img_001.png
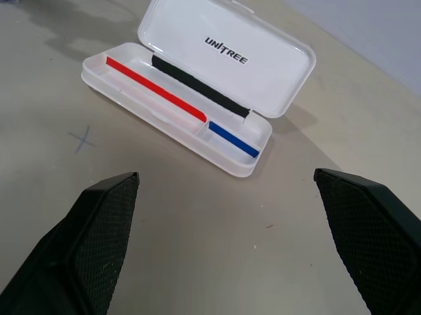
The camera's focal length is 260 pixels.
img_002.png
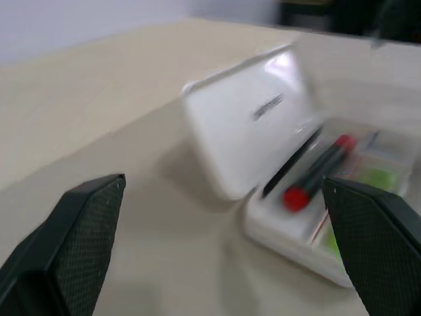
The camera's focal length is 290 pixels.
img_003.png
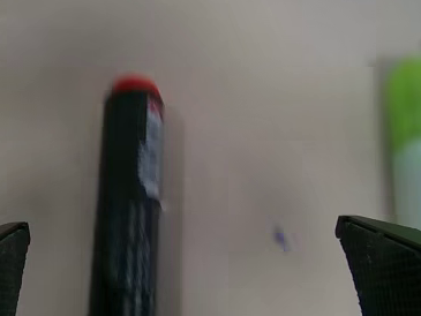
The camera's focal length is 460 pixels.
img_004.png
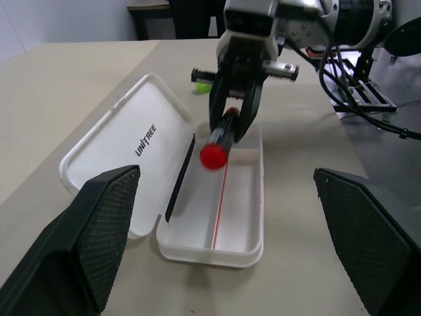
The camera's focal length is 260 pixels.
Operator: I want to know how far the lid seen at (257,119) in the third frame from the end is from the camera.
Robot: Approximately 263 mm
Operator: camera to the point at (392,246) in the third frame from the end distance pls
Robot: Approximately 65 mm
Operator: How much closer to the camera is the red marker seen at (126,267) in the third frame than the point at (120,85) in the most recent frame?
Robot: 407 mm
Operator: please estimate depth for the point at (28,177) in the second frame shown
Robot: Approximately 272 mm
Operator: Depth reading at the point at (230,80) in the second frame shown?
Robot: Approximately 246 mm
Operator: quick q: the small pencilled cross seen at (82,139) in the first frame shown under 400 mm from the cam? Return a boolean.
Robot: True
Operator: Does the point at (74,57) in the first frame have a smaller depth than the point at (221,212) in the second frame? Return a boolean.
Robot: False
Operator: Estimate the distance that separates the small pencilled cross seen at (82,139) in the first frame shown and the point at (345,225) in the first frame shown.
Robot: Approximately 211 mm
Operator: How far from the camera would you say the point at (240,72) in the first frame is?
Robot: Approximately 279 mm
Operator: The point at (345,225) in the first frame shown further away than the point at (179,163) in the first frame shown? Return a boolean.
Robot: False
